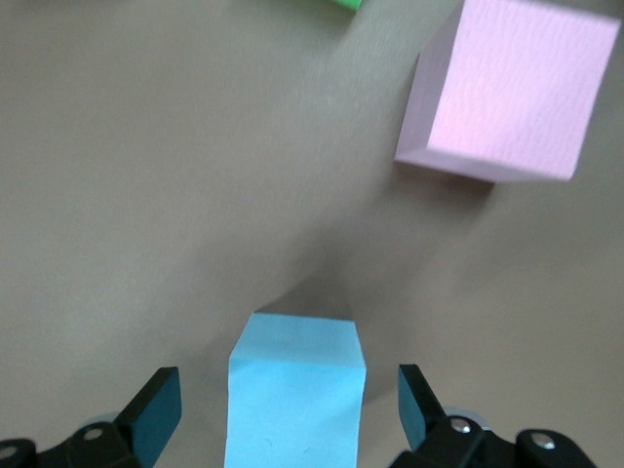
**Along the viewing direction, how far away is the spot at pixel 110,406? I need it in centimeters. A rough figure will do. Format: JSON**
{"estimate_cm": 23}

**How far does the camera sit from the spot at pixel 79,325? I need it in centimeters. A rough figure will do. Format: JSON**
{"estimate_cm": 22}

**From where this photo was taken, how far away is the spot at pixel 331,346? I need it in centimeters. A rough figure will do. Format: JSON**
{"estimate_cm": 18}

